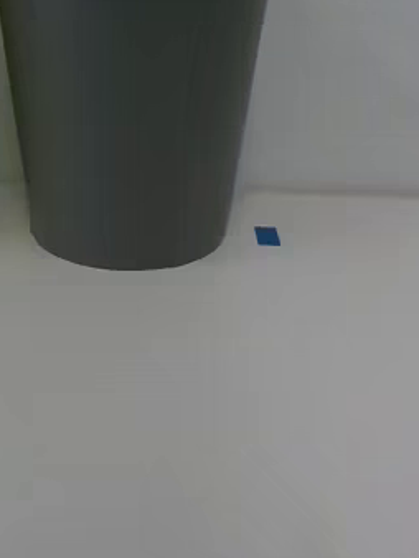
Between the surface at <213, 190> and the surface at <418, 416>, which is nearer the lens?
surface at <418, 416>
Is distance camera to the surface at <139, 80> smaller than 0.18 m?
No.
Distance of the surface at <378, 116> from camera < 0.35 m?
No.
Do you think the surface at <60, 507> or the surface at <248, 248> is closer to the camera?
surface at <60, 507>
